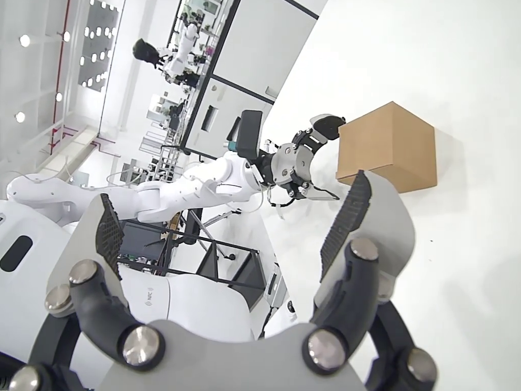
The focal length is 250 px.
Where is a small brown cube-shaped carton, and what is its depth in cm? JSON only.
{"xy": [390, 142], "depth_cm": 26.5}
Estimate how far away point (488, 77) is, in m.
0.25
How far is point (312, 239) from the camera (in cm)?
45.5
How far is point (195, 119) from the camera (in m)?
1.10
